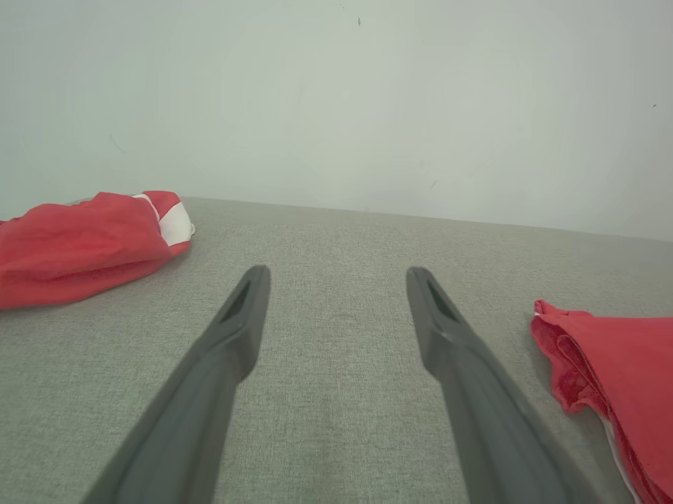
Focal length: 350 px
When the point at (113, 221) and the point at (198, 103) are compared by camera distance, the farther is the point at (198, 103).
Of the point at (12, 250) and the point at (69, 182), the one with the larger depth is the point at (69, 182).
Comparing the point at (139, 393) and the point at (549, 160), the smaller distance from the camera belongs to the point at (139, 393).
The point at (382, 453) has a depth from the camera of 0.192 metres.
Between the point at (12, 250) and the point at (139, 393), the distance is 0.152 metres.
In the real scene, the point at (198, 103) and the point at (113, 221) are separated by 0.383 metres, point to point.
